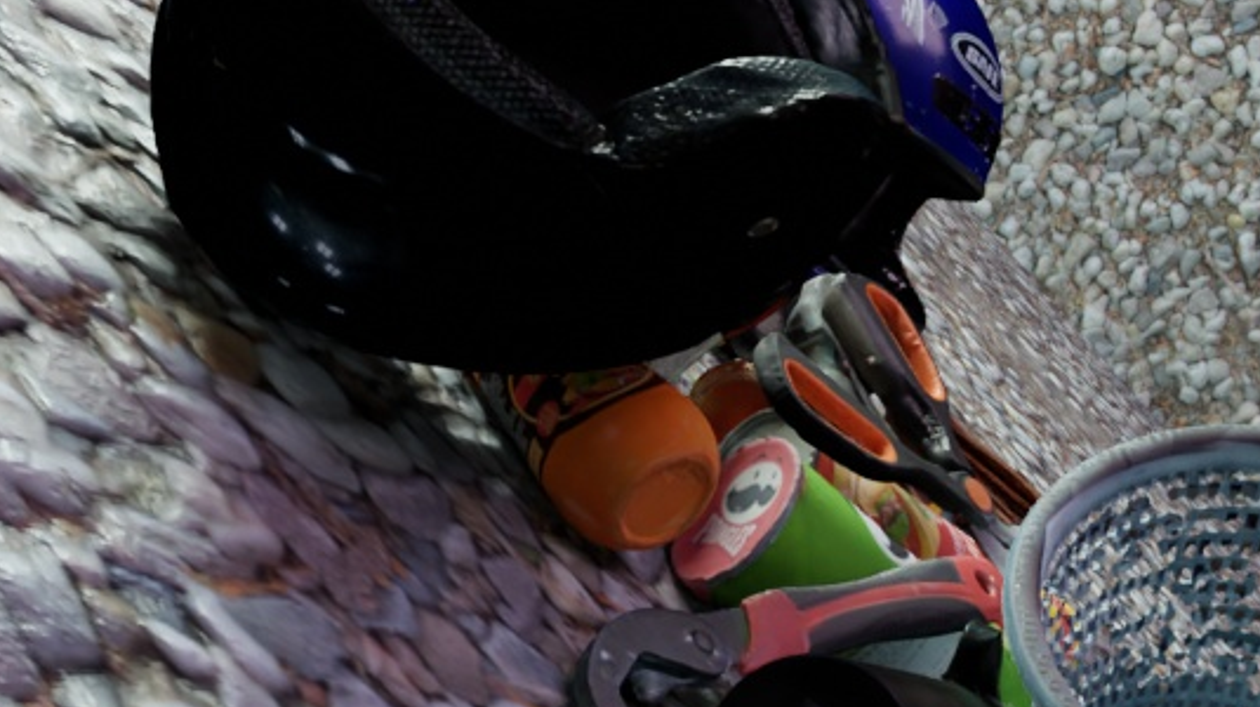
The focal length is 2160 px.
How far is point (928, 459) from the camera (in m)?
1.114
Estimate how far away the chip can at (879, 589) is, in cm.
102.6
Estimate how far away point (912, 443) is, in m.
0.954
